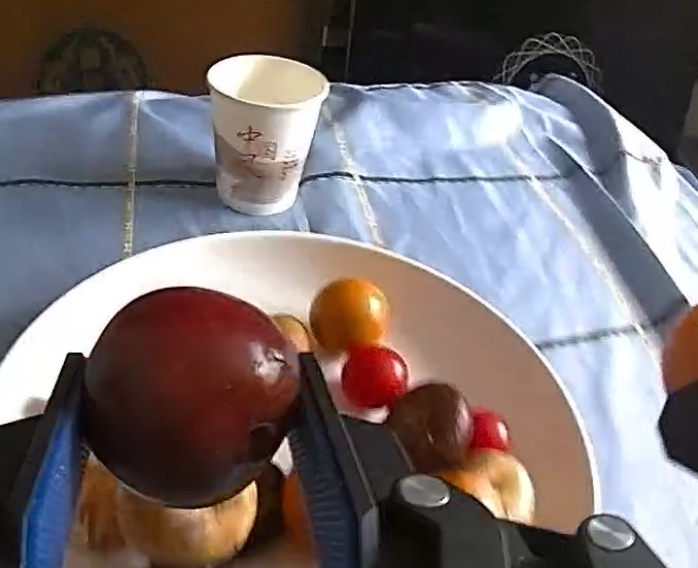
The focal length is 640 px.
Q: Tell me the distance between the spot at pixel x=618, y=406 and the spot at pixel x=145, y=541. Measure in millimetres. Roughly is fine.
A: 268 mm
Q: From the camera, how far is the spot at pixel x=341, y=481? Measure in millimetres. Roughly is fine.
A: 90 mm
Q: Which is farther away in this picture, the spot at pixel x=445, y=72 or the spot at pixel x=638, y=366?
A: The spot at pixel x=445, y=72
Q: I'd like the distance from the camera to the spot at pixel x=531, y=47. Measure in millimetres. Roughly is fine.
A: 1248 mm
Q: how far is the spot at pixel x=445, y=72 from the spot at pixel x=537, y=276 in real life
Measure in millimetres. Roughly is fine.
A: 934 mm
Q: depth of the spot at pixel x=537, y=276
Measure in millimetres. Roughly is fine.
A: 409 mm
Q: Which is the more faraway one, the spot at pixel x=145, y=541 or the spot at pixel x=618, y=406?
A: The spot at pixel x=618, y=406
